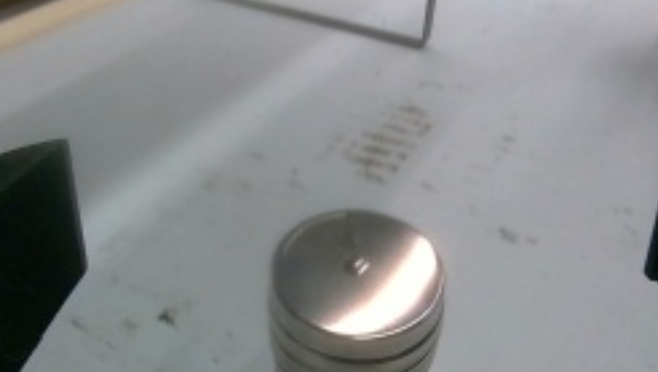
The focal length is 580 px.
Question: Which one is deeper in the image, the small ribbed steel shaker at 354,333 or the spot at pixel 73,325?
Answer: That would be the spot at pixel 73,325.

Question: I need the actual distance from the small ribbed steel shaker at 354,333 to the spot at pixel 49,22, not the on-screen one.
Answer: Around 39.2 centimetres, point to point.

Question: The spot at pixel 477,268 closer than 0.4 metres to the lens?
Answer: Yes.

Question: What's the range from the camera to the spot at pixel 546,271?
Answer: Roughly 24.0 centimetres from the viewpoint.

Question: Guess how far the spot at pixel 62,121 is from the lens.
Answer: Close to 31.0 centimetres.

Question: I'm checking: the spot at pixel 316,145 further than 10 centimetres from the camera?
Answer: Yes.

